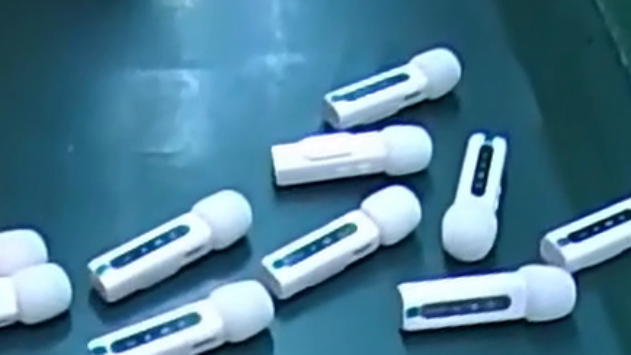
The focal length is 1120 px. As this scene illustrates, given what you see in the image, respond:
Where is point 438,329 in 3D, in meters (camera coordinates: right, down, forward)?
(0.044, 0.054, 0.396)

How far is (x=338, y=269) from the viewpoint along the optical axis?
1.365ft

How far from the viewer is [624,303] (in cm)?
41.2

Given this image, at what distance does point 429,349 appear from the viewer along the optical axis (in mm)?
396

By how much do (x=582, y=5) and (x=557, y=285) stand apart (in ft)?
0.677

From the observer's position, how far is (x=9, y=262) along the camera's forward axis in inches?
15.25

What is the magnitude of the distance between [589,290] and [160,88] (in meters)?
0.213

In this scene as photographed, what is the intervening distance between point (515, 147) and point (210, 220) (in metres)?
0.134

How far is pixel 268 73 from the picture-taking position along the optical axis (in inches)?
20.47

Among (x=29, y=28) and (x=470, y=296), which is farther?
(x=29, y=28)

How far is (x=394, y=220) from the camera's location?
1.393 feet

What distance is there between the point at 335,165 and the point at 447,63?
0.078 m

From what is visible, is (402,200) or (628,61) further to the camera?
(628,61)

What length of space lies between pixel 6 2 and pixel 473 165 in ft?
0.813

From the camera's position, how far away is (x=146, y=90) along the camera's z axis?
20.07 inches

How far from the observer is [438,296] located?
0.396 meters

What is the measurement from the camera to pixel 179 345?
1.235ft

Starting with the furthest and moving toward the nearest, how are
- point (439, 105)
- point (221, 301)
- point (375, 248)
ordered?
1. point (439, 105)
2. point (375, 248)
3. point (221, 301)

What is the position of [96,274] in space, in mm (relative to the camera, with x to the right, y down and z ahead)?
(-78, 34, 395)

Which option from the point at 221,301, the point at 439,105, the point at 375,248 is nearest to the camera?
the point at 221,301

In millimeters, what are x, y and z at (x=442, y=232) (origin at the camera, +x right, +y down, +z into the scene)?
(48, 21, 422)

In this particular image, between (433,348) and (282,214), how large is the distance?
84mm
